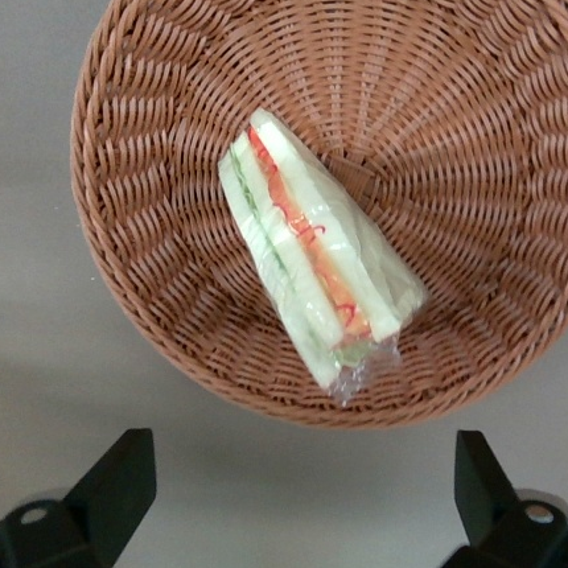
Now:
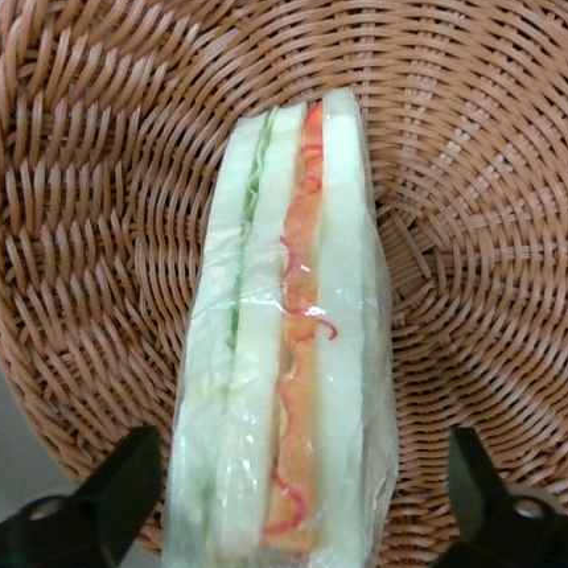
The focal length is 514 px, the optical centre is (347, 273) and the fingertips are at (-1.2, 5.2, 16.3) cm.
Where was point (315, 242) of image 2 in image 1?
[289, 194]
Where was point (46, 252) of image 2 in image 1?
[148, 274]
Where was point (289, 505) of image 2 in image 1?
[346, 311]
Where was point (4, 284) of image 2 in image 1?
[139, 298]
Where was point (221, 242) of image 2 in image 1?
[248, 227]
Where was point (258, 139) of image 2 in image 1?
[233, 166]
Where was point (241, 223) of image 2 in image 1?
[251, 212]
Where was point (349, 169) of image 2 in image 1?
[284, 149]
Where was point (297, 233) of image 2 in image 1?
[278, 196]
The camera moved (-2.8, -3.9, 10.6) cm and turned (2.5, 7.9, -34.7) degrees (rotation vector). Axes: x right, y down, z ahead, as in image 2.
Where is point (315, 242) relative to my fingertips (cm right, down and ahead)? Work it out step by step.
Match in image 1: (289, 194)
Lens distortion: small
Corrected for the turn = (289, 194) rotated by (-2.5, -7.9, 34.7) degrees = (271, 174)
Shift in y = 174 - 242 = -68 px
Pixels from centre = 174 - 273 = -99 px
Depth = (focal length * move down - pixels from centre * move ahead) / shift = (514 * (-3.9) - (-99) * 10.6) / (-68) = (-2004.6 - (-1049.4)) / (-68) = -955.2 / (-68) = 14.0 cm
Right of the camera = (x - centre x) * depth / focal length = (315 - 347) * 14.0 / 514 = -0.9 cm
Down from the camera = (y - centre y) * depth / focal length = (242 - 273) * 14.0 / 514 = -0.8 cm
From the fingertips = (right, down, depth) - fingertips = (-0.9, -0.8, 14.0) - (-1.2, 5.2, 16.3) = (0.3, -6.0, -2.3) cm
Between the fingers? no
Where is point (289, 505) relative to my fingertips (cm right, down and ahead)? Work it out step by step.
Match in image 1: (346, 311)
Lens distortion: small
Corrected for the turn = (346, 311) rotated by (-2.5, -7.9, 34.7) degrees = (250, 304)
Shift in y = 304 - 505 = -201 px
Pixels from centre = 304 - 273 = 31 px
Depth = (focal length * move down - pixels from centre * move ahead) / shift = (514 * (-3.9) - 31 * 10.6) / (-201) = (-2004.6 - 328.6) / (-201) = -2333.2 / (-201) = 11.6 cm
Right of the camera = (x - centre x) * depth / focal length = (289 - 347) * 11.6 / 514 = -1.3 cm
Down from the camera = (y - centre y) * depth / focal length = (505 - 273) * 11.6 / 514 = 5.2 cm
From the fingertips = (right, down, depth) - fingertips = (-1.3, 5.2, 11.6) - (-1.2, 5.2, 16.3) = (-0.1, 0.0, -4.7) cm
Between the fingers? maybe
